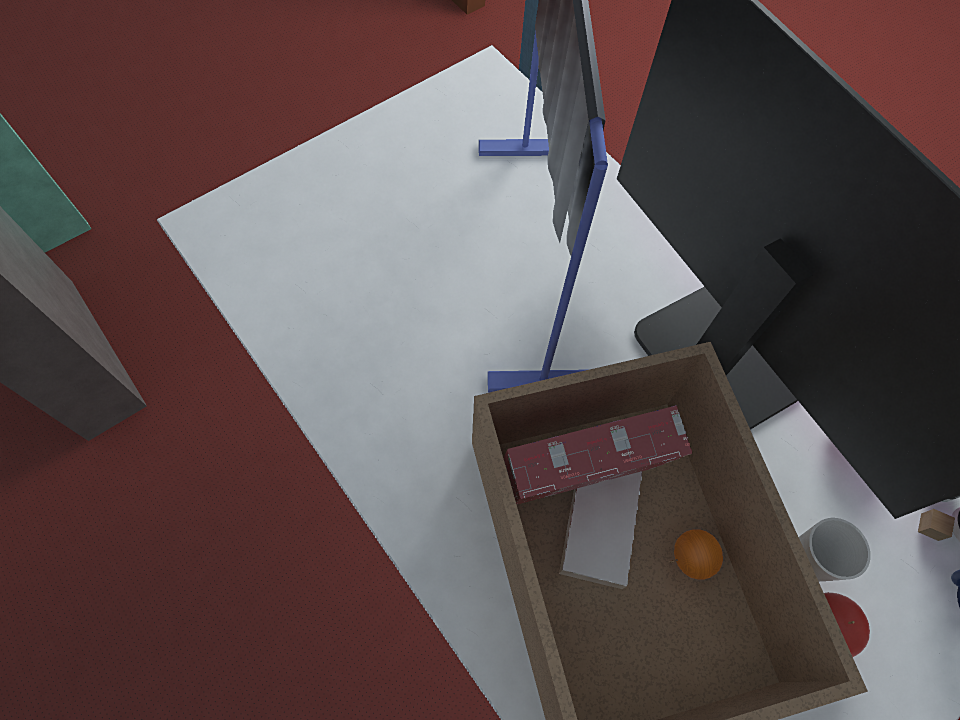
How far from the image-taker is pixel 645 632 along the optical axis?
852mm

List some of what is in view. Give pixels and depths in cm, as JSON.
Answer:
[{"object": "cube", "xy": [936, 525], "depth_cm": 89.5}]

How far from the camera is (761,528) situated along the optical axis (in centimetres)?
79.2

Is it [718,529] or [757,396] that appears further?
[757,396]

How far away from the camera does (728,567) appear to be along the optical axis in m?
0.889

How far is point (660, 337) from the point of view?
1.025m

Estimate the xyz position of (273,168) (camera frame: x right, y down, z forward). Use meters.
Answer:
(-0.348, -0.323, 1.156)

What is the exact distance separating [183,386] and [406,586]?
0.787 metres

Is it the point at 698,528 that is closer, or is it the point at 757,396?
the point at 698,528

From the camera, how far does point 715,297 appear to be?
94.3cm

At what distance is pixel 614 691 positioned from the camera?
823 millimetres

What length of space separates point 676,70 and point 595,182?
0.312 meters

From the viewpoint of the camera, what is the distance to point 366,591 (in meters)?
1.591

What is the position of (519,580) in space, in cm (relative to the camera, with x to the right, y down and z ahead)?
(4.4, 24.5, 76.2)

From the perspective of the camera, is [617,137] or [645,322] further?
[617,137]

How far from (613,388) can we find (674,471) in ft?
0.566

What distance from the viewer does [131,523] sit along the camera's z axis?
5.394ft

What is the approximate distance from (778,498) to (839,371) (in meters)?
0.167
